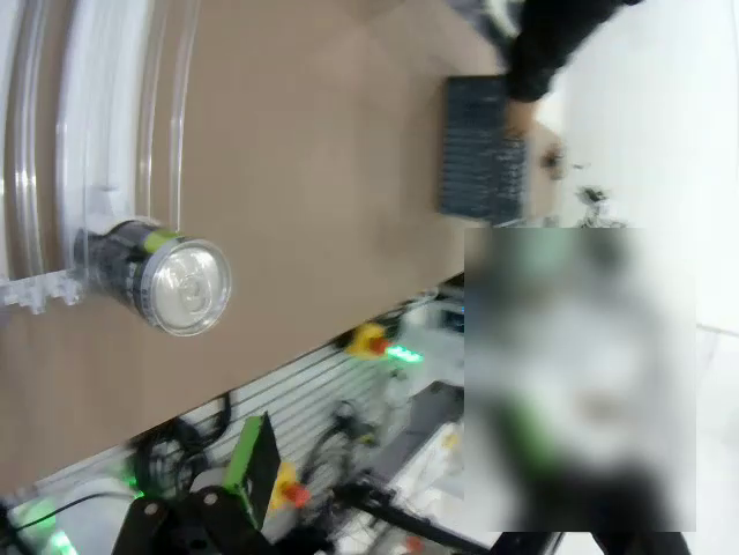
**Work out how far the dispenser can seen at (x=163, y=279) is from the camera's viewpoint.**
The picture puts the dispenser can seen at (x=163, y=279) at a depth of 7.8 inches.

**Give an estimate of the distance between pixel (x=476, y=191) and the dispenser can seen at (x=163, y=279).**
Taking depth into account, pixel (x=476, y=191) and the dispenser can seen at (x=163, y=279) are 25.8 inches apart.

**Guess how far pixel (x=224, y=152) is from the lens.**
Seen from the camera, pixel (x=224, y=152) lies at a depth of 14.7 inches.

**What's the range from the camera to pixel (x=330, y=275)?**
In camera coordinates, pixel (x=330, y=275) has a depth of 22.5 inches.

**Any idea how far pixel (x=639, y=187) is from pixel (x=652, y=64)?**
The 3D distance between pixel (x=639, y=187) and pixel (x=652, y=64) comes to 54.6 inches.

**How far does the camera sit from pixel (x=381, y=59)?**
Pixel (x=381, y=59) appears at a camera distance of 21.7 inches.

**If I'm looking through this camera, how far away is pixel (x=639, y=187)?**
From the lens, pixel (x=639, y=187) is about 141.9 inches away.

